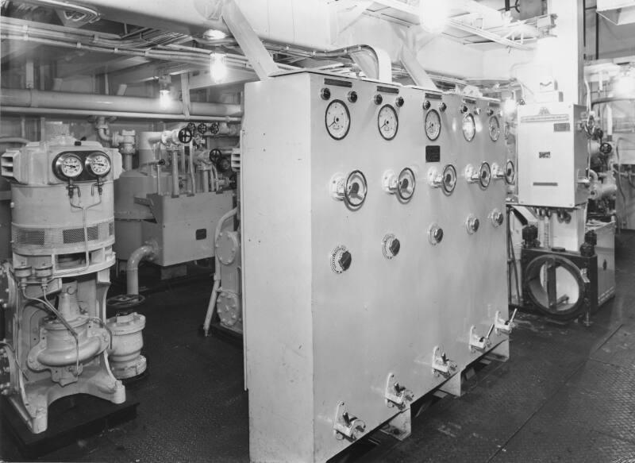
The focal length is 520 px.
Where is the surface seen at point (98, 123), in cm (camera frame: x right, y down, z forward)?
(-207, -102, 490)

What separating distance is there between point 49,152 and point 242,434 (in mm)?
1767

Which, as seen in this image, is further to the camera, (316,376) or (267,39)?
(267,39)

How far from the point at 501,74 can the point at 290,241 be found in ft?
11.5

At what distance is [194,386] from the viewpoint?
336 cm

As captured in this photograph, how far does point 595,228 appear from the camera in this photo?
4582 mm

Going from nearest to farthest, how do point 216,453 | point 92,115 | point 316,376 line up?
1. point 316,376
2. point 216,453
3. point 92,115

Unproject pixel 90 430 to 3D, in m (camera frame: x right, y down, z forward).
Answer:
(-1.22, 1.07, 2.78)

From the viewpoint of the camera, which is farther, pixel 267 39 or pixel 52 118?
pixel 52 118

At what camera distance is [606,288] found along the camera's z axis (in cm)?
467

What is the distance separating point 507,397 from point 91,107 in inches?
156

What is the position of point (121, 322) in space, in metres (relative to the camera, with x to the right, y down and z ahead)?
(-1.27, 0.59, 3.36)

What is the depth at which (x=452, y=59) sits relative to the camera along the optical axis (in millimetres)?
4406

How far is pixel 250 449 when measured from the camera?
2477mm

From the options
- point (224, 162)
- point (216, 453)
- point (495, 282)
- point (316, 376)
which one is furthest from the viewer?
point (224, 162)

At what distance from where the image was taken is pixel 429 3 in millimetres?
2820

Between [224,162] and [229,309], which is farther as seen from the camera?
[224,162]

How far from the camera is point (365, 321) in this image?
8.07 feet

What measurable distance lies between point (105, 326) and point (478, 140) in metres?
2.54

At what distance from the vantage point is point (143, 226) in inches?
221

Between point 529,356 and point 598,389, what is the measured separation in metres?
0.58

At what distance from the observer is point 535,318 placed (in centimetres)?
444

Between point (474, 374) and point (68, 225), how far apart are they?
2631mm
